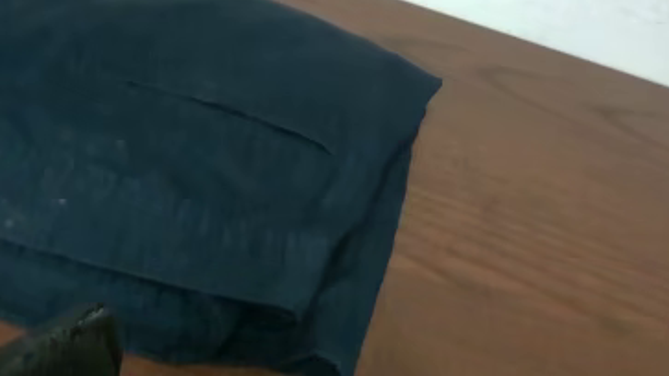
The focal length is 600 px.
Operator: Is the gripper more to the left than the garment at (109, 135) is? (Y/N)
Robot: N
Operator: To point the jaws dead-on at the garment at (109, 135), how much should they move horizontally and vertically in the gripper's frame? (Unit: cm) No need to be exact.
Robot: 13 cm to the left / 5 cm down
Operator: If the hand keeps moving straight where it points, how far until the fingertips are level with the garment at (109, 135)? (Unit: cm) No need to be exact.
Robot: 17 cm
